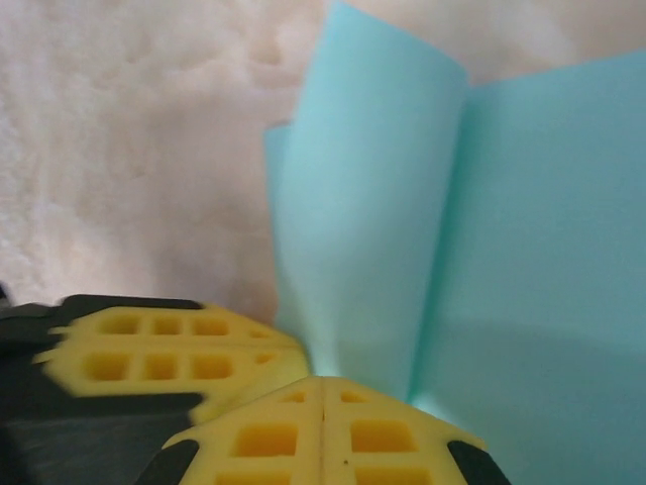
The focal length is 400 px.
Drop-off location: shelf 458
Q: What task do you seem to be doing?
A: I seem to be folding or unfolding a sheet of paper.
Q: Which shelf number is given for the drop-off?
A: Shelf 458
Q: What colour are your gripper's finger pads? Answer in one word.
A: Yellow
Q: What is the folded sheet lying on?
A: A pale, mottled surface
Q: Please report the distance between the lens and the paper at column 485, row 254.
A: Depth: 8.1 cm.
